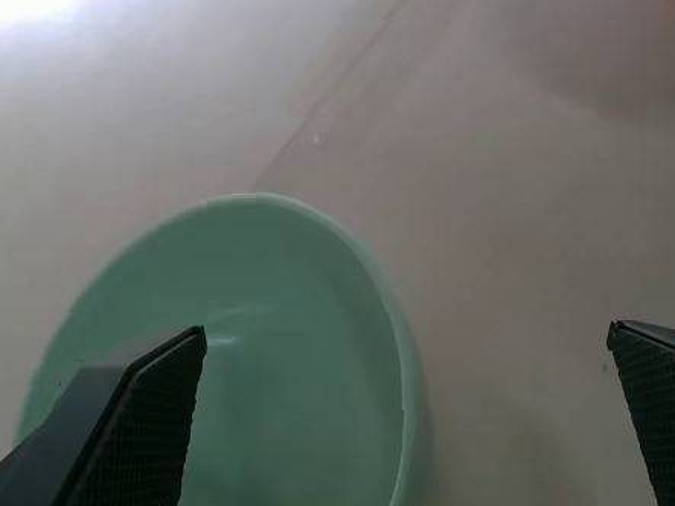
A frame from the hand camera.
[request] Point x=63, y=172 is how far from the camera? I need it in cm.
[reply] 36.8 centimetres
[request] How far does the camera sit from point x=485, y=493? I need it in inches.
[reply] 6.0 inches
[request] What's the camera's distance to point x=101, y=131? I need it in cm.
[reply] 36.3 centimetres
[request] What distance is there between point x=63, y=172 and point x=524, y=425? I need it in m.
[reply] 0.316 metres
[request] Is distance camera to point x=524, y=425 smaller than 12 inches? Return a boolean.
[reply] true
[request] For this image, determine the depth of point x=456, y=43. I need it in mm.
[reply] 237 millimetres
